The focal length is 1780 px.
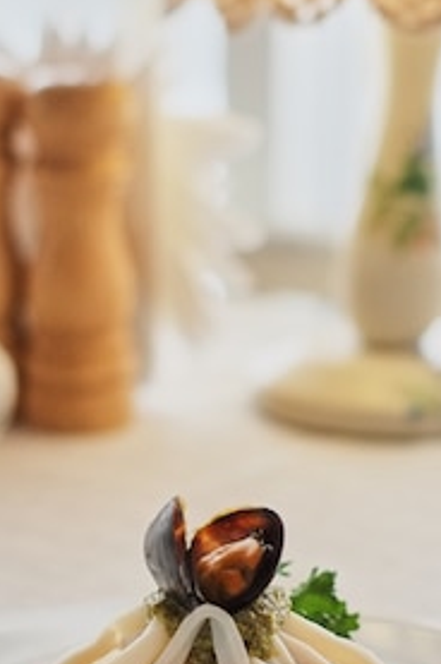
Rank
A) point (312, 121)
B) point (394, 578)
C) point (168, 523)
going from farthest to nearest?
1. point (312, 121)
2. point (394, 578)
3. point (168, 523)

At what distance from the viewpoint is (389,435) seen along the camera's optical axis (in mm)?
1274

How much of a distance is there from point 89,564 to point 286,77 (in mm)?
848

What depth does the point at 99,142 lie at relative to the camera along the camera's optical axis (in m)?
1.27

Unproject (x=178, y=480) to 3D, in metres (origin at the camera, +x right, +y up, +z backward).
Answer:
(-0.03, -0.10, -1.19)

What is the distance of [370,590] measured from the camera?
995mm

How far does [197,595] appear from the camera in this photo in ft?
2.18

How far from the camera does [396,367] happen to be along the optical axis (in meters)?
1.31

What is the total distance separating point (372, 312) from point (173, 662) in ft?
2.28

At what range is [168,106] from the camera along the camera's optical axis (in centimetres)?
138

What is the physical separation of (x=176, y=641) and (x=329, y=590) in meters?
0.12

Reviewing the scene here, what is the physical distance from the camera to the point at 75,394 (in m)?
1.28

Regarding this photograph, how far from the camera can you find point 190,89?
101 inches

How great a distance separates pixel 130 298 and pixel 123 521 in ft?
0.82

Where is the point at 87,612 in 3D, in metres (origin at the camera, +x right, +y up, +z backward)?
(-0.06, -0.13, -0.84)

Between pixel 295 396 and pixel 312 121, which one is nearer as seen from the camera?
pixel 295 396

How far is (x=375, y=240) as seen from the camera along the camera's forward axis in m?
1.32

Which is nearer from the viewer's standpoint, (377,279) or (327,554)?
(327,554)

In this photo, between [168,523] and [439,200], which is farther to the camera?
[439,200]

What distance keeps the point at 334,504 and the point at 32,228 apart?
12.4 inches

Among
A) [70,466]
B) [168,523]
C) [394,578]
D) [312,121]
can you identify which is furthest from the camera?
[312,121]

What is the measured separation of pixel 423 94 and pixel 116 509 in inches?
15.9

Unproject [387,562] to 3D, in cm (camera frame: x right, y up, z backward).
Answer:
(10, -13, -104)
